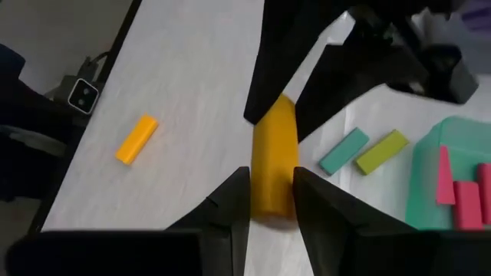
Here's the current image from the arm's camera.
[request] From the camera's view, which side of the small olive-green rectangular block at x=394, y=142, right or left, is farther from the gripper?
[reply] Right
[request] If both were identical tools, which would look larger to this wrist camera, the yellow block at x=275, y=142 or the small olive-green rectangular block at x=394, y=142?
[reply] The yellow block
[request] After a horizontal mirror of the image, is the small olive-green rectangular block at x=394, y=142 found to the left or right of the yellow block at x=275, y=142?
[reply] Left
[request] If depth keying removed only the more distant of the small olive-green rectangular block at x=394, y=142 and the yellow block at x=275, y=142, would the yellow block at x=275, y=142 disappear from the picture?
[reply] No
